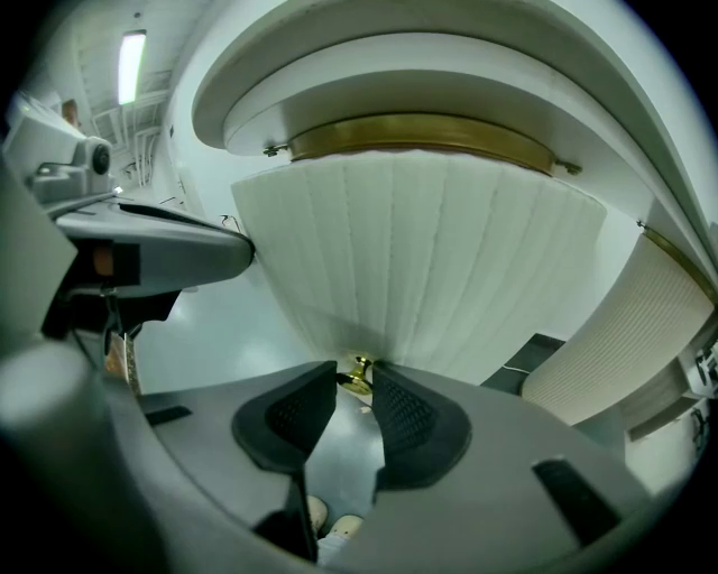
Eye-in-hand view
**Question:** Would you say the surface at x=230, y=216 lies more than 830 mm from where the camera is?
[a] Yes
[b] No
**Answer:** [a] Yes

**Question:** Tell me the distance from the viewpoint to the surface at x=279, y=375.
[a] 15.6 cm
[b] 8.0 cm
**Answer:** [b] 8.0 cm

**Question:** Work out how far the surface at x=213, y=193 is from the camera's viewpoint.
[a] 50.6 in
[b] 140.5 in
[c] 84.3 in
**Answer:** [a] 50.6 in

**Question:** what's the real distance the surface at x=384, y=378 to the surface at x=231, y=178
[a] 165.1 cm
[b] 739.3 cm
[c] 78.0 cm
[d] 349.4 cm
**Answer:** [a] 165.1 cm

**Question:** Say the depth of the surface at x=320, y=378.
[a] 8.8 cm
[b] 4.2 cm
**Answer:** [a] 8.8 cm

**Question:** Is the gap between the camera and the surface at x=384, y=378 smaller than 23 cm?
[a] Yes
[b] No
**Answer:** [a] Yes

